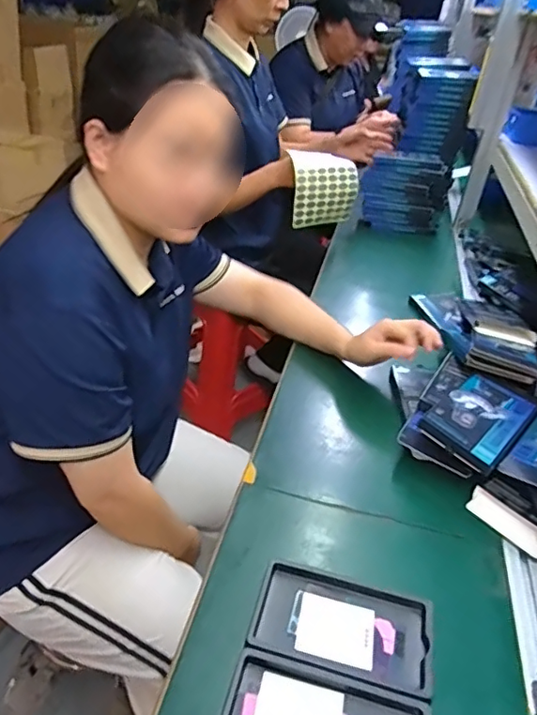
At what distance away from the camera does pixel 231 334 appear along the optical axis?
60.86 inches

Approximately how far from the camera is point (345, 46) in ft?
5.18

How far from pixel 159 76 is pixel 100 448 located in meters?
0.42

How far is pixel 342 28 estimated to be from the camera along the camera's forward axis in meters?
1.55

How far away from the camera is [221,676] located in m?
0.45

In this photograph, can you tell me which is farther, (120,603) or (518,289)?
(518,289)

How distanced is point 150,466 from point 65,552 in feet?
0.56

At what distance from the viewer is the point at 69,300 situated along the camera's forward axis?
1.911ft

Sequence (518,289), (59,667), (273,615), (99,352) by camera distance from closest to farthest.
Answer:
(273,615) < (99,352) < (518,289) < (59,667)

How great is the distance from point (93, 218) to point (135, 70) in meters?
0.16

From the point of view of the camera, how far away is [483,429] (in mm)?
647

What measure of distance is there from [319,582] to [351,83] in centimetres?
168.6

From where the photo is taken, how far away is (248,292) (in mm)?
902

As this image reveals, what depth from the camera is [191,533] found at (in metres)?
0.85

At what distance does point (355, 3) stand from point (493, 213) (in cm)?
69.3

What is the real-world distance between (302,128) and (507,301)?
0.95 metres

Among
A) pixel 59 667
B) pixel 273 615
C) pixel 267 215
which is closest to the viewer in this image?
pixel 273 615

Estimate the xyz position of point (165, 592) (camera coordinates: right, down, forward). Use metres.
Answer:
(-0.140, 0.319, 0.740)

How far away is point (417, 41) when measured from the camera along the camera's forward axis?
180.9 centimetres

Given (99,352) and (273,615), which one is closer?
(273,615)

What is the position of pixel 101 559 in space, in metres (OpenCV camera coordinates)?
(-0.227, 0.276, 0.744)

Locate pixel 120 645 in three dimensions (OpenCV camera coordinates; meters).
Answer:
(-0.195, 0.379, 0.718)

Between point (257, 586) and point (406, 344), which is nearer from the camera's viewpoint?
point (257, 586)
